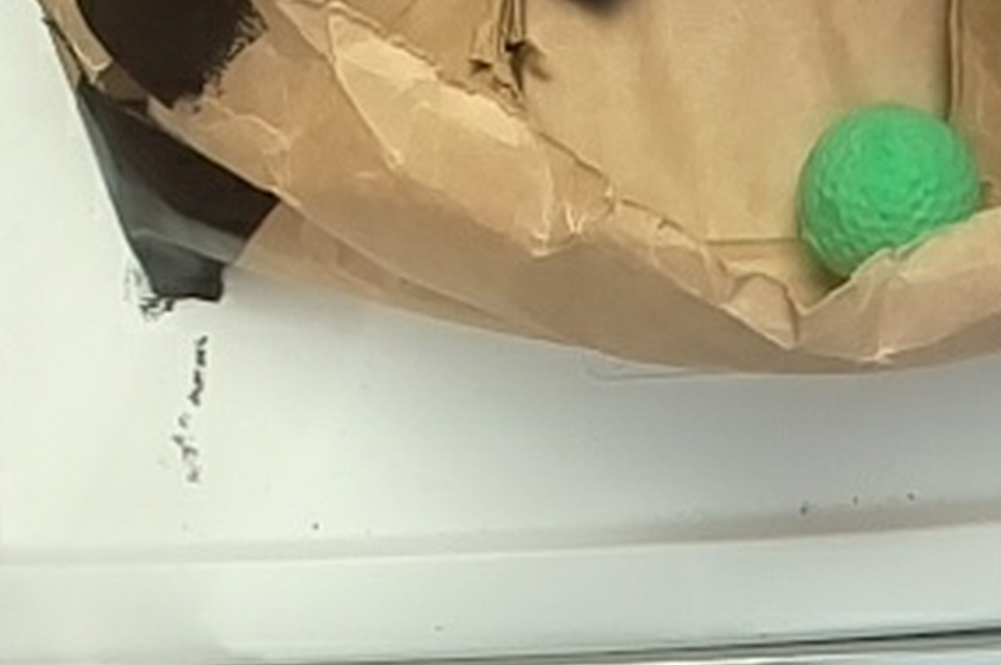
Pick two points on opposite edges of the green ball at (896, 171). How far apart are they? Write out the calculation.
Actual size: about 4.0 cm
Opposite edges: (799, 220), (962, 139)
Size in the image = sqrt((962 - 799)^2 + (220 - 139)^2) = 182 px
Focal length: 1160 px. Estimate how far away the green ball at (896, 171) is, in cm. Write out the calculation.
Depth = focal length * actual size / size in the image = 1160 * 4.0 / 182 = 25.5 cm
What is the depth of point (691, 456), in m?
0.289
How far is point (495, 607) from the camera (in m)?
0.288
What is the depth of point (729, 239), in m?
0.288
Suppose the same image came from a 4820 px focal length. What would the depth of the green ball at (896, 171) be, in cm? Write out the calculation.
Depth = focal length * actual size / size in the image = 4820 * 4.0 / 182 = 105.9 cm
